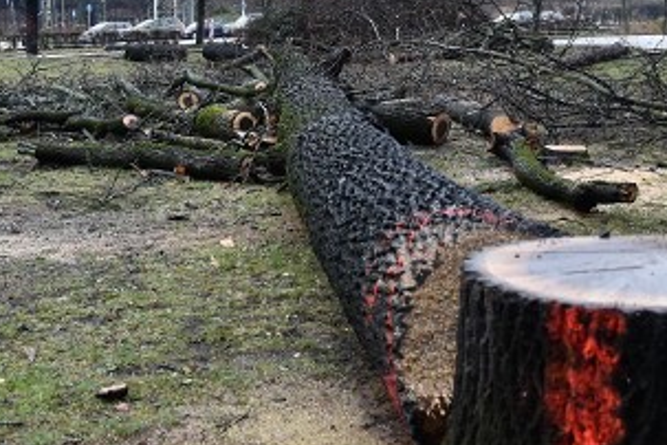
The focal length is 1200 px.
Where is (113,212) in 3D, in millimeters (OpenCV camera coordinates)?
(-1415, -62, 7623)

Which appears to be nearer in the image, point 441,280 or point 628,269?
point 628,269

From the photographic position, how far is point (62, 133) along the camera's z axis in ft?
37.6

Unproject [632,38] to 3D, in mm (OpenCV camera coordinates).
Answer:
(6952, -4292, 28264)

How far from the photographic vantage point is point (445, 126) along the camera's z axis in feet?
34.1

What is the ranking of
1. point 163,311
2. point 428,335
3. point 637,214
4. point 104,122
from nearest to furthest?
point 428,335
point 163,311
point 637,214
point 104,122

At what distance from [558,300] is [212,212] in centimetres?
569

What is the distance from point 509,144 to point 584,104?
1090mm

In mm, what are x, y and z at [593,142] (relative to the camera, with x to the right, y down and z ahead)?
(2260, -706, 10616)

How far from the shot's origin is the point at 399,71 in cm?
1359

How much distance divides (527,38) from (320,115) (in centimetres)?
747

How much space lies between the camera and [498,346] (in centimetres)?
219

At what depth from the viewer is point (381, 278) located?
4.04 m

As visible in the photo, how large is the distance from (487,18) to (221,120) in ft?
32.4

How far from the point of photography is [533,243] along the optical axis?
2544mm

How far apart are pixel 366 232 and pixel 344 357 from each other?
0.47 metres

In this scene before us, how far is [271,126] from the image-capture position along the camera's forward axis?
984 cm

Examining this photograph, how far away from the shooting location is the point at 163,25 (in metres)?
53.8

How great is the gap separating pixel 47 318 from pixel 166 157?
435cm

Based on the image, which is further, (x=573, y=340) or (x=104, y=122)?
(x=104, y=122)

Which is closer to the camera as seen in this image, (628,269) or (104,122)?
(628,269)

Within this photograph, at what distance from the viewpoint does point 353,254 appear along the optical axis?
4.55 m

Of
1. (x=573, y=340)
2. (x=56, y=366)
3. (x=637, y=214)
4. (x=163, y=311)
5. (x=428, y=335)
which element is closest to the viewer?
(x=573, y=340)
